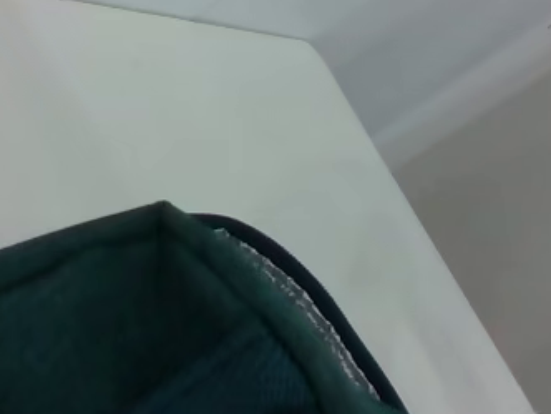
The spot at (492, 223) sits 162.3 centimeters from the camera.
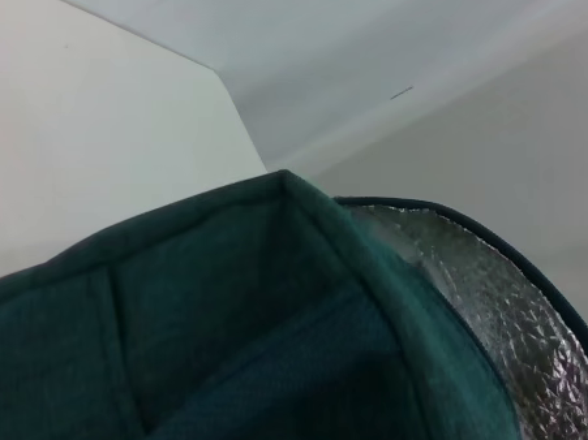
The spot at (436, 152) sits 152.8 centimeters from the camera.
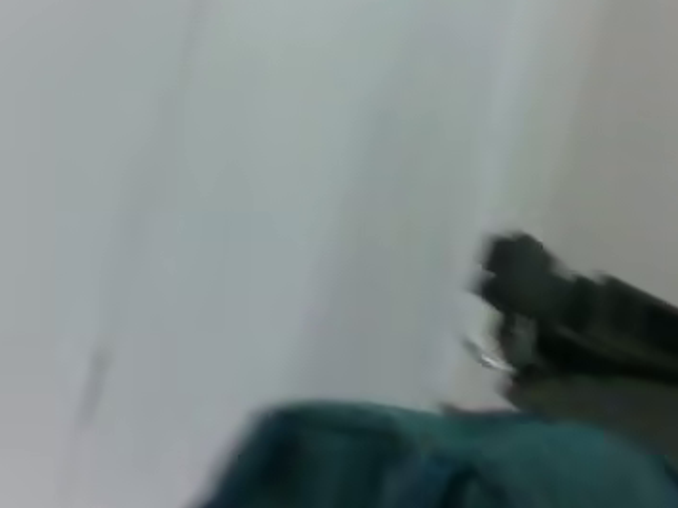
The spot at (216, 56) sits 74.6 centimeters from the camera.
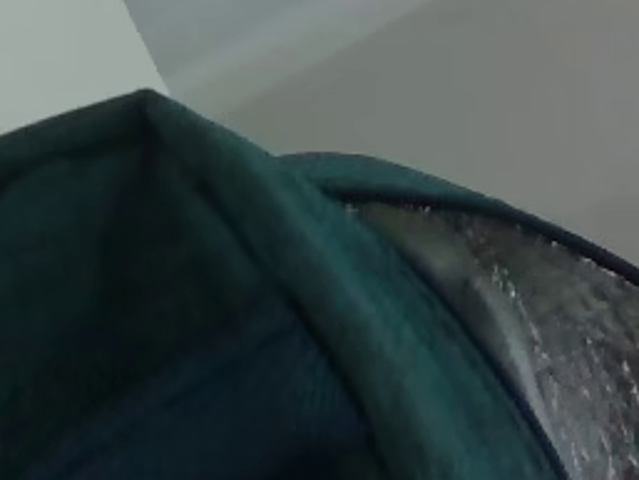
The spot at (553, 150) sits 154.7 centimeters from the camera.
